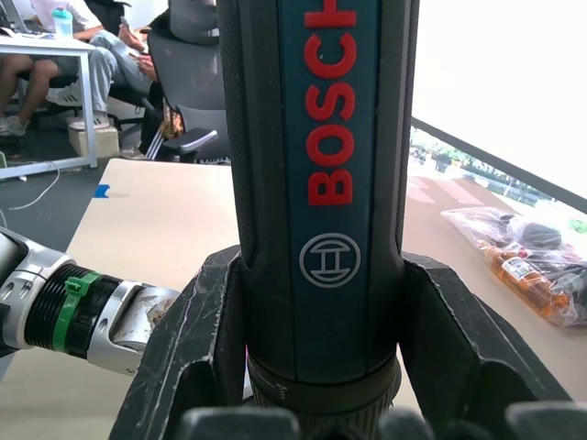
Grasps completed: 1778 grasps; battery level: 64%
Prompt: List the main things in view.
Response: Bosch-branded tool, gripper fingers, robot arm part, table, plastic bag, office chair, desk, people, cup

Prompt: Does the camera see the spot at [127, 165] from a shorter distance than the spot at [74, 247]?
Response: Nope.

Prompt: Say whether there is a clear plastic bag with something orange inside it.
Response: Yes, a clear plastic bag with something orange inside is on the right.

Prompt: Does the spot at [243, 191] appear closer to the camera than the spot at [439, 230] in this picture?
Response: Yep.

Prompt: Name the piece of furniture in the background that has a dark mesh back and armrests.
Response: An office chair

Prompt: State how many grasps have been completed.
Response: 1778 grasps have been completed.

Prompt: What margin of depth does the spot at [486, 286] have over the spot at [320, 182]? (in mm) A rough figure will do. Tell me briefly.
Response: I'd say 418 mm.

